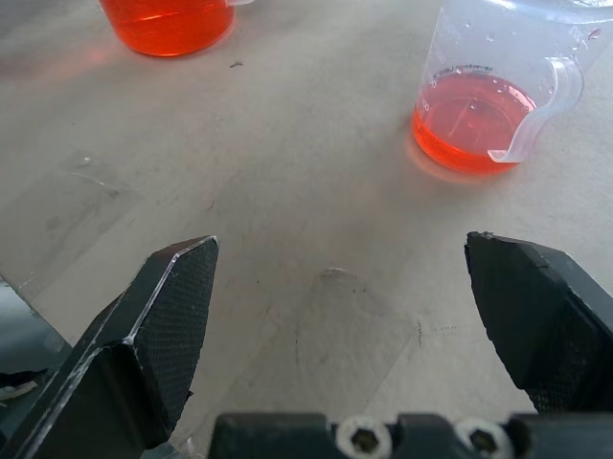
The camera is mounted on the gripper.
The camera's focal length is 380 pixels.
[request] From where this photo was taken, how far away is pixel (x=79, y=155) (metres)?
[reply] 0.208 m
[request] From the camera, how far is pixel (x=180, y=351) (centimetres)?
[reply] 7.5 cm
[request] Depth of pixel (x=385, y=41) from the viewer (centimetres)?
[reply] 25.2 cm
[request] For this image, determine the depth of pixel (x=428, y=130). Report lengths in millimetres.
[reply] 194 mm
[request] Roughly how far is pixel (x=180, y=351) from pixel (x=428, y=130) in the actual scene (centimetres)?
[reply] 16.7 cm
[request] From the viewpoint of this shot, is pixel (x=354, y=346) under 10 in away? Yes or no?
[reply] Yes
